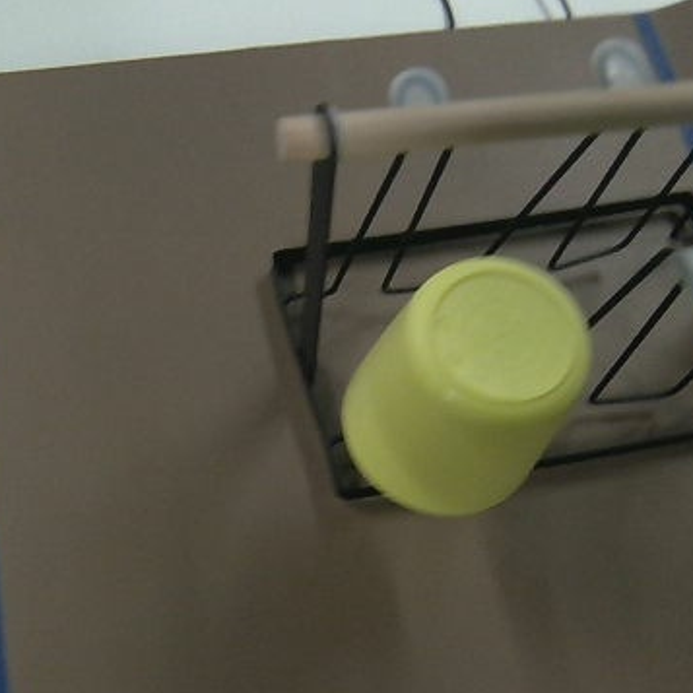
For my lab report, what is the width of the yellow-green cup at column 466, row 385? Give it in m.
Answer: Measured across, the yellow-green cup at column 466, row 385 comes to 0.064 m.
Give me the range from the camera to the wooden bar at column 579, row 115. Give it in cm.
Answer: Looking through the camera, the wooden bar at column 579, row 115 is about 28.1 cm away.
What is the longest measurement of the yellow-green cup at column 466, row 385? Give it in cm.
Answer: The actual length of the yellow-green cup at column 466, row 385 is close to 9.7 cm.
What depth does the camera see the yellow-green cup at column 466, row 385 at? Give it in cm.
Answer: The camera is separated from the yellow-green cup at column 466, row 385 by 26.8 cm.
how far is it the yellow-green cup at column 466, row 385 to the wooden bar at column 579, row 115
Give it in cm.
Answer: The yellow-green cup at column 466, row 385 and the wooden bar at column 579, row 115 sit about 9.4 cm from each other.
